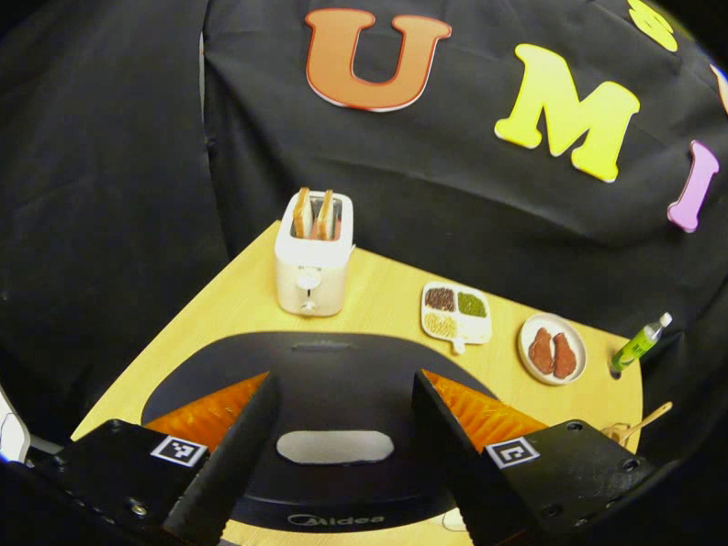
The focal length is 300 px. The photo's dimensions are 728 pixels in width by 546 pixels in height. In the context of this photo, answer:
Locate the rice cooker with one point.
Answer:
(321, 401)

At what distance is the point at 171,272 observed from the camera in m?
0.735

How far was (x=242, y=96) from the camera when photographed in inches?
21.17

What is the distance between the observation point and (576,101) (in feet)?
1.266

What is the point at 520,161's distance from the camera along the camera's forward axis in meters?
0.526

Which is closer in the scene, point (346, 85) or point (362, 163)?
point (346, 85)

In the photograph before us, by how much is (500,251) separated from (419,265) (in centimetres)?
22.0

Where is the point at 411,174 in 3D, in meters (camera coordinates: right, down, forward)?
(0.108, -0.247, 0.612)

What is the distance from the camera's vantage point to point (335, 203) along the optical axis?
20.18 inches

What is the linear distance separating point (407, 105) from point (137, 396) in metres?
0.780

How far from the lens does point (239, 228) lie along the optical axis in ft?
2.760

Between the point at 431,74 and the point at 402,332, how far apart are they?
57.6cm

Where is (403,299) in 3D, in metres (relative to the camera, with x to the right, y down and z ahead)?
(0.076, 0.059, 0.559)

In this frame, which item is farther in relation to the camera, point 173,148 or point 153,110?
point 173,148

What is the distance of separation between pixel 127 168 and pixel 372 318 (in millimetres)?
663

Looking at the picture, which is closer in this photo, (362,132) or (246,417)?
(246,417)

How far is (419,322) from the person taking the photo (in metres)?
0.523

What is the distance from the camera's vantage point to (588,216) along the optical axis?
548mm
